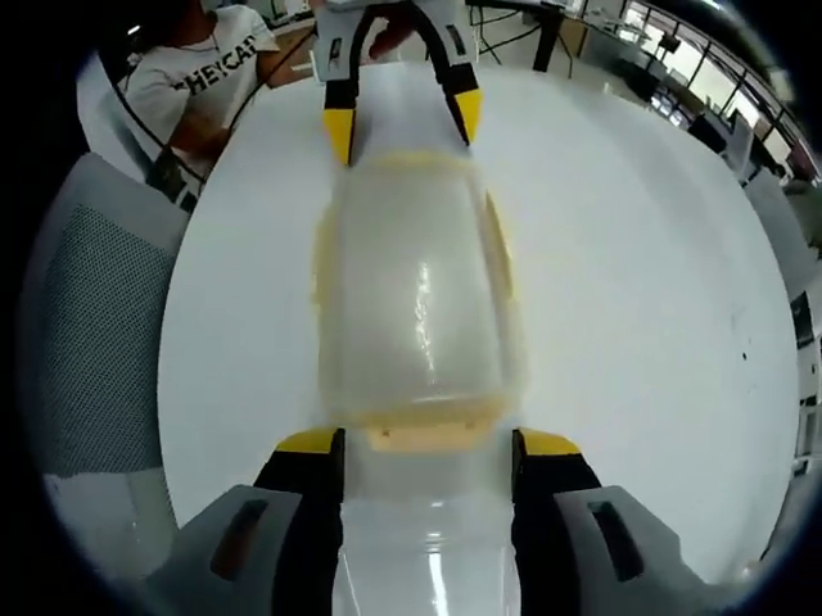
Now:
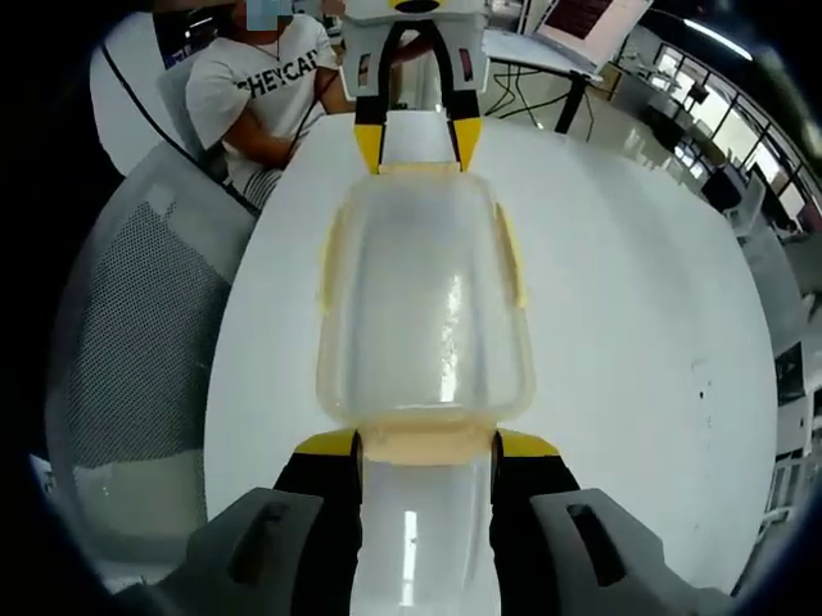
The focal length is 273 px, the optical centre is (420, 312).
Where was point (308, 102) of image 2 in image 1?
[252, 85]
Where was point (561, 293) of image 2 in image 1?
[586, 251]
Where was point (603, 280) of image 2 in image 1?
[630, 231]
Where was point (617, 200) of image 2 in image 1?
[621, 140]
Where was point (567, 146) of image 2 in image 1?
[552, 85]
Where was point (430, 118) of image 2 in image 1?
[388, 71]
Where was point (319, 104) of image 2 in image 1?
[264, 85]
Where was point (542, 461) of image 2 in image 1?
on the gripper
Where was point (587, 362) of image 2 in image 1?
[631, 343]
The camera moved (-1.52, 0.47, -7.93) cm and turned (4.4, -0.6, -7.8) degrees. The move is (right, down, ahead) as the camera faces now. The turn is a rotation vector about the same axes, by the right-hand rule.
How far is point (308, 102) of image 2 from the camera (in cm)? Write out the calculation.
In image 1: (252, 85)
Lens distortion: too large to triangulate
Estimated depth: about 49.8 cm
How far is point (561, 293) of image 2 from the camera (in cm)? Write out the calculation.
In image 1: (586, 251)
Lens distortion: too large to triangulate
Estimated depth: about 25.1 cm
